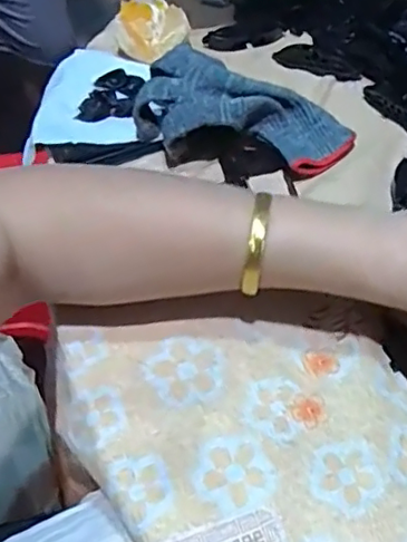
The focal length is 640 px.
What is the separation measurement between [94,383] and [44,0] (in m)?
0.97

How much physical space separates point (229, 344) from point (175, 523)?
0.324 ft

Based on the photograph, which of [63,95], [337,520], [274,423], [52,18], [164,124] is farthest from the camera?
[52,18]

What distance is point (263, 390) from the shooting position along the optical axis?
1.161ft

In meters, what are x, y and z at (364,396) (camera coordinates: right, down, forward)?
(0.085, 0.065, 0.346)

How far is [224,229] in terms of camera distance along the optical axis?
33.0 cm

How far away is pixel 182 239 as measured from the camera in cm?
33.2

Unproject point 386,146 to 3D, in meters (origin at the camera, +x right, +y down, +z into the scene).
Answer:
(0.143, -0.097, 0.483)

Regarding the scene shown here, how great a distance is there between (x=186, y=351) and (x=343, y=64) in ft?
1.04

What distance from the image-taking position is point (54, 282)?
330 mm

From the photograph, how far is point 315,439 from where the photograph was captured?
13.20 inches

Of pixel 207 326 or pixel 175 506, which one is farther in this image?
pixel 207 326

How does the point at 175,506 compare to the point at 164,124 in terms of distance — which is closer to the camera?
the point at 175,506

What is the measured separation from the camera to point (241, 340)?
0.37 m

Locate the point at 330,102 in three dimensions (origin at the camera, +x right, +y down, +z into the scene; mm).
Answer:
(108, -143, 523)

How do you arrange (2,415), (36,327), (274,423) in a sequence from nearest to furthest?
(274,423), (2,415), (36,327)

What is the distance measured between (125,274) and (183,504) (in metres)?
0.11

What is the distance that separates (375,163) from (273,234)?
0.18 metres

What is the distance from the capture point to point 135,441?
13.17 inches

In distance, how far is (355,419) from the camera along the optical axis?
33.9cm

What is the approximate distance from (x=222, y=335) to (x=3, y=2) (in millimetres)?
978

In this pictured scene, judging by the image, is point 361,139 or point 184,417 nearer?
point 184,417

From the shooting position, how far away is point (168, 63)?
0.46 metres
